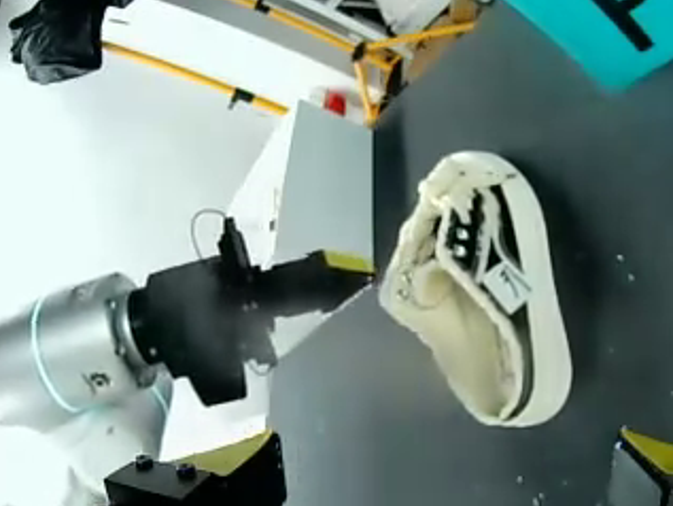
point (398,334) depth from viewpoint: 50.0 cm
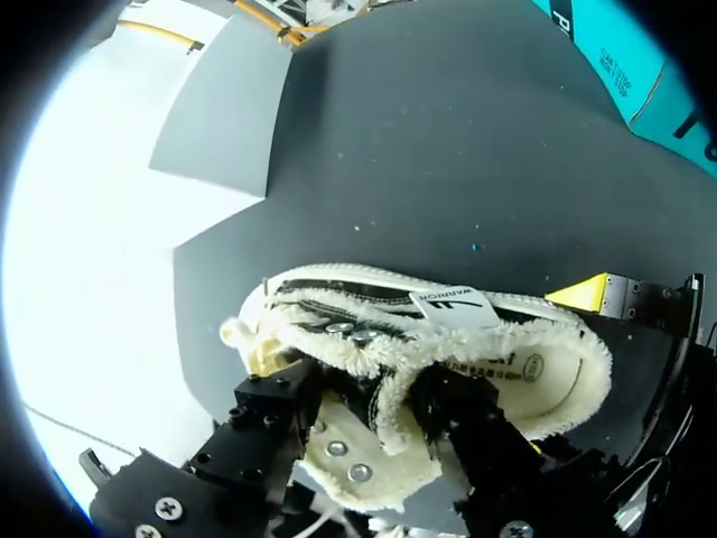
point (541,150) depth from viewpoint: 11.2 cm
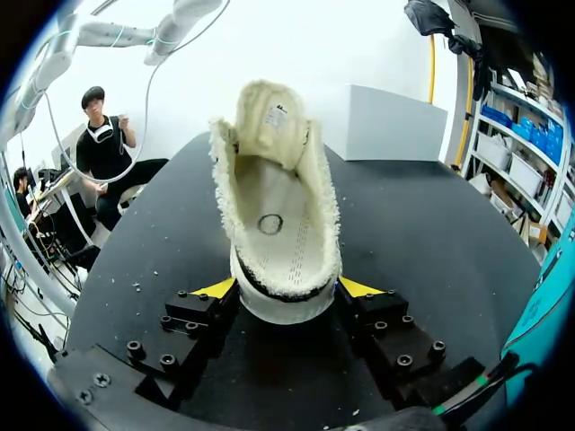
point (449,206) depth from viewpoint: 21.3 cm
